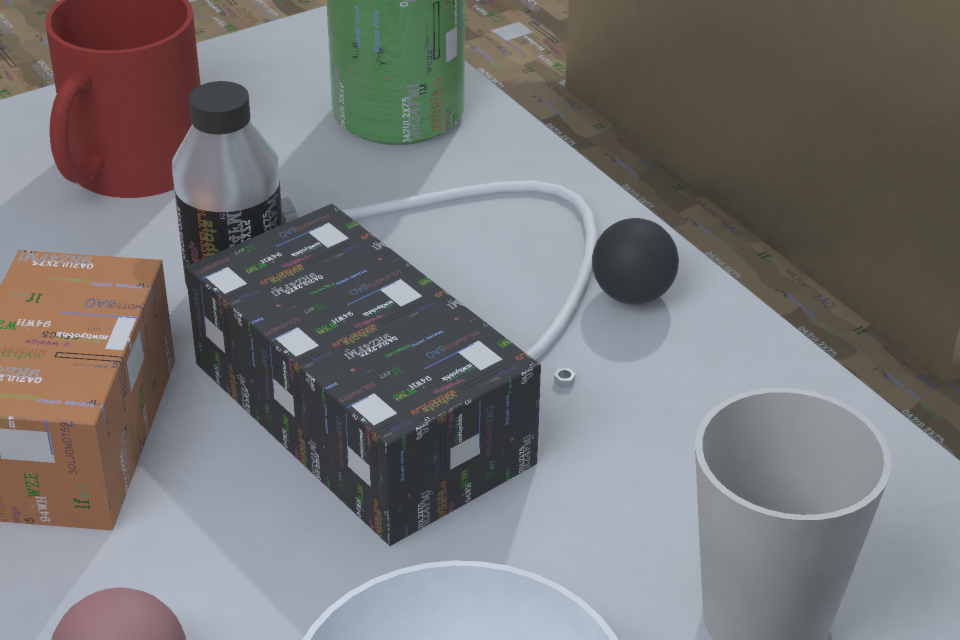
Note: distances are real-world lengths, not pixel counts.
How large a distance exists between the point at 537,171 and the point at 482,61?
58.17 inches

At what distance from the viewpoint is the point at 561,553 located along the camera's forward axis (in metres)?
0.827

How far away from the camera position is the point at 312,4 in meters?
2.653

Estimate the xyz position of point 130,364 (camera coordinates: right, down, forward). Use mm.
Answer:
(-166, 21, 845)

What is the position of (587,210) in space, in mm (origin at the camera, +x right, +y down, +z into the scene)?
(62, -63, 1033)

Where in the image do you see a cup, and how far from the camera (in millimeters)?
[788, 473], 784 millimeters

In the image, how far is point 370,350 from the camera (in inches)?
33.06

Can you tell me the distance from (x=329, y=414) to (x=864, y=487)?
9.60 inches

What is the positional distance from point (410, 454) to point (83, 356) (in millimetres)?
161

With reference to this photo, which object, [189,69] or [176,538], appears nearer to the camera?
[176,538]

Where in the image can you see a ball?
(635,261)

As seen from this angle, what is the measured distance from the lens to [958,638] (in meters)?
0.788

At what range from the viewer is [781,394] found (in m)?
0.763

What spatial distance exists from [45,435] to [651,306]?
13.44 inches

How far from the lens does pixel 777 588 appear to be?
73.5 cm

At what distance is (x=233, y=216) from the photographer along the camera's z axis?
91.0 centimetres

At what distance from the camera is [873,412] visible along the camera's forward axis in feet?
2.974

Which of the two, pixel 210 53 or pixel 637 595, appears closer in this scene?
pixel 637 595
